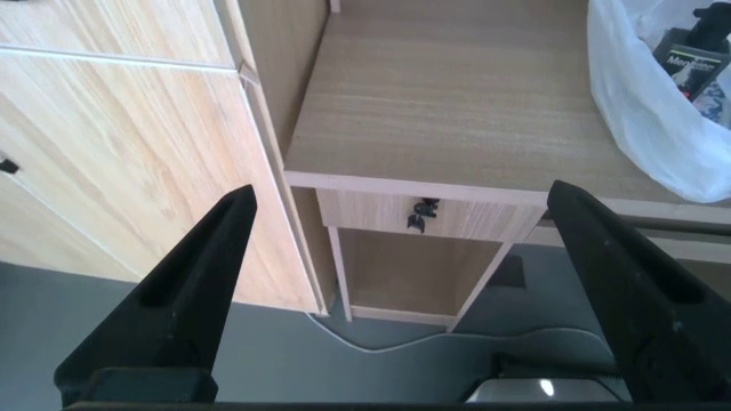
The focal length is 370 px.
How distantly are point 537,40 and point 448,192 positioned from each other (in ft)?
1.086

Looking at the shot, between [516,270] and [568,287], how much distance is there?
0.154 m

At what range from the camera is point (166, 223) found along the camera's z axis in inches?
25.80

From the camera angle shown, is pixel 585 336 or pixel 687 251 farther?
pixel 585 336

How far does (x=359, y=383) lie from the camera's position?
0.995 meters

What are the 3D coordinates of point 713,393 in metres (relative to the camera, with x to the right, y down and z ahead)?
(0.064, 0.033, 0.070)

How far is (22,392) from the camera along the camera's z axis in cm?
98.9

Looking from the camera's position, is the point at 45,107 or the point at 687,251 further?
the point at 687,251

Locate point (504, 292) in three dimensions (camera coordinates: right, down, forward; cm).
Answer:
(40.8, 23.4, 112.4)

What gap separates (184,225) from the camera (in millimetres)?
655

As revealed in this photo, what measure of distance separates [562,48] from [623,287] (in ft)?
1.959

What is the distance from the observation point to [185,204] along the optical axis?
595 mm

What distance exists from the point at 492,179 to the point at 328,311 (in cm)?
72.2

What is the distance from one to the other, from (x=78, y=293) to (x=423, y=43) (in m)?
1.221

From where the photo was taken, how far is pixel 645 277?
88mm

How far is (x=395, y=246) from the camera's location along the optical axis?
3.371 ft

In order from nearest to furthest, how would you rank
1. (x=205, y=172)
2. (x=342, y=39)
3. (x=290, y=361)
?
(x=205, y=172) < (x=342, y=39) < (x=290, y=361)

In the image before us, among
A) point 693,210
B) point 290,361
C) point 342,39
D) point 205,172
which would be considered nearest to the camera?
point 693,210

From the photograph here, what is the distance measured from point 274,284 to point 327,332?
0.297 metres

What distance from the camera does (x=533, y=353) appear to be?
1.036 m

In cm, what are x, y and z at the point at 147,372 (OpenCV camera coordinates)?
(-3.9, 2.8, 6.8)

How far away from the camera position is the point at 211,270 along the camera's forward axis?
0.097 m

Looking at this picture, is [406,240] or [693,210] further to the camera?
[406,240]
